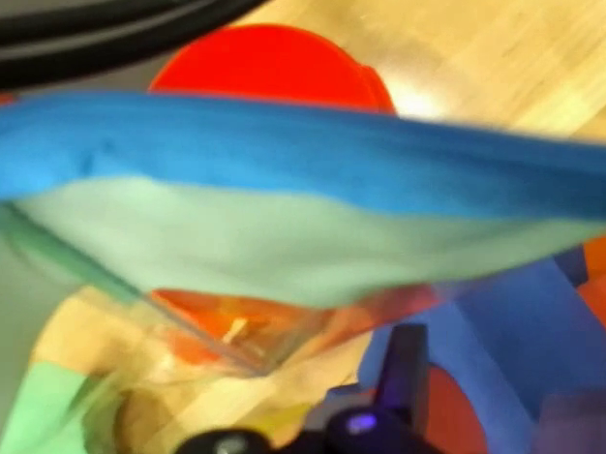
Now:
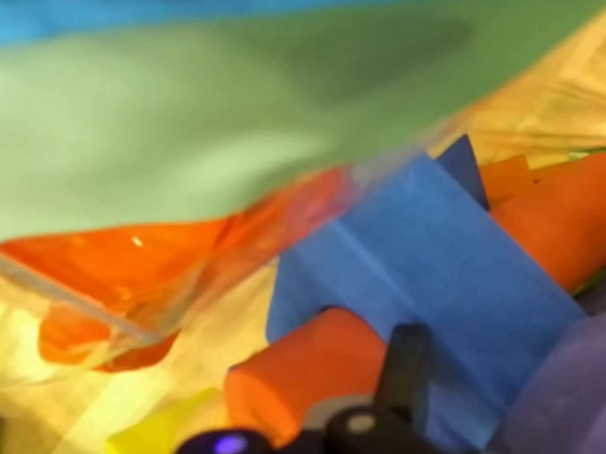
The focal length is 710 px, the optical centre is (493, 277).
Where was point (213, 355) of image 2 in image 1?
[315, 374]
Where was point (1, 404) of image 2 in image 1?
[134, 381]
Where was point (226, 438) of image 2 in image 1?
on the gripper
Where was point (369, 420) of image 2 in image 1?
on the gripper
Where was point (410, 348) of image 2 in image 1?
on the gripper
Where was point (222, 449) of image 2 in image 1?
on the gripper
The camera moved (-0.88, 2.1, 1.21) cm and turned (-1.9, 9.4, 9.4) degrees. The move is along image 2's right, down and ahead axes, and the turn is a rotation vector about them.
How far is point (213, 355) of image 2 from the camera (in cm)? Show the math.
Same point in image 1: (315, 374)
Lens distortion: small
Corrected for the turn = (315, 374) rotated by (1.9, -9.4, -9.4) degrees = (204, 394)
Disparity in y = 394 - 355 = 39 px
Pixels from centre = 394 - 277 = 117 px
Depth = (focal length * move down - pixels from centre * move ahead) / disparity = (710 * 2.1 - 117 * 1.21) / 39 = (1491 - 141.57) / 39 = 1349.43 / 39 = 34.6 cm
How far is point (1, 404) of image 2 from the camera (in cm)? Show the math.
Same point in image 1: (134, 381)
Lens distortion: small
Corrected for the turn = (134, 381) rotated by (1.9, -9.4, -9.4) degrees = (-1, 439)
Disparity in y = 439 - 404 = 35 px
Pixels from centre = 439 - 277 = 162 px
Depth = (focal length * move down - pixels from centre * move ahead) / disparity = (710 * 2.1 - 162 * 1.21) / 35 = (1491 - 196.02) / 35 = 1294.98 / 35 = 37.0 cm
